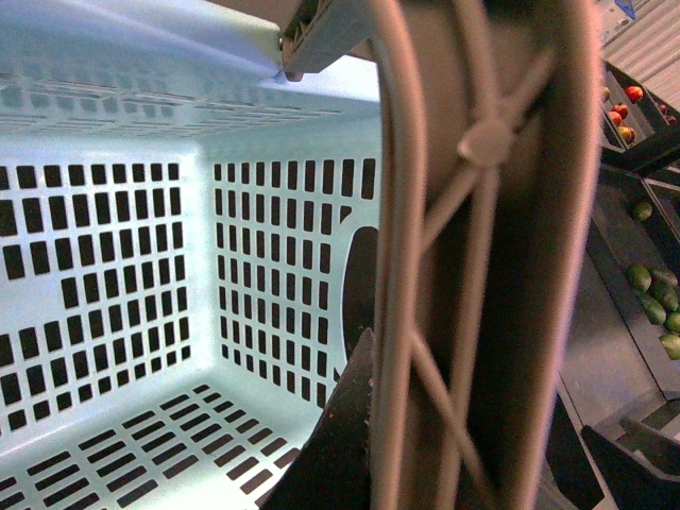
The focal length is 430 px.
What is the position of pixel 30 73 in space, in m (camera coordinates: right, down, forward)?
(-0.084, -0.051, 0.114)

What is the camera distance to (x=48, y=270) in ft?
0.879

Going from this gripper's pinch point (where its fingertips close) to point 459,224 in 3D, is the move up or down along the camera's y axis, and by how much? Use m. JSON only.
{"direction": "up", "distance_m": 0.024}

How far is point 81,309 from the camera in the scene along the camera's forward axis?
290 mm

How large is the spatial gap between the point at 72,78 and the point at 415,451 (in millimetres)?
131

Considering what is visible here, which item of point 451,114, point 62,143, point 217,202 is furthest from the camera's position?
point 217,202

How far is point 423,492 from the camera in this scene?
69 mm

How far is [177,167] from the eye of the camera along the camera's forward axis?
0.321 metres

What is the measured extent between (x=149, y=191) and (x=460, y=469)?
0.985 ft

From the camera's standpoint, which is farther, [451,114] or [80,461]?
[80,461]

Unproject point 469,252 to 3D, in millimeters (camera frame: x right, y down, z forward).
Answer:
(20, -1, 64)

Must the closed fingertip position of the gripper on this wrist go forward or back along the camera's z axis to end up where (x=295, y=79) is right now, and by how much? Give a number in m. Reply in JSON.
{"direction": "forward", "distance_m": 0.024}

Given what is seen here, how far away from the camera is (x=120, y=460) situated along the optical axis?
0.887 ft

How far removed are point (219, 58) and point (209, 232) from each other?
0.842 feet

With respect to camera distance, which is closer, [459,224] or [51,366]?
[459,224]

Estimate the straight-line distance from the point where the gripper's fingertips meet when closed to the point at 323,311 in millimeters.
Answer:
183

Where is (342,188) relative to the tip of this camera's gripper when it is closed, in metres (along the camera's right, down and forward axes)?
(-0.008, -0.062, 0.154)

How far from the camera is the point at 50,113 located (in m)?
0.177

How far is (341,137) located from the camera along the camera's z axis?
24.3 cm

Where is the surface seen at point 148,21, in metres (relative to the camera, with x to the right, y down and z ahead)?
(-0.043, -0.054, 0.094)

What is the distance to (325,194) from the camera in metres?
0.265

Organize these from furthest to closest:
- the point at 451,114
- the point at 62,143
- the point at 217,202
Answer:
the point at 217,202 → the point at 62,143 → the point at 451,114

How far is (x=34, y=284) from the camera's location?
0.866 ft

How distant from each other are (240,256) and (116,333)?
10.7 cm

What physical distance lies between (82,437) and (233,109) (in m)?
0.252

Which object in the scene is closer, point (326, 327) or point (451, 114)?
point (451, 114)

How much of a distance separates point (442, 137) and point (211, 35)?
7.2cm
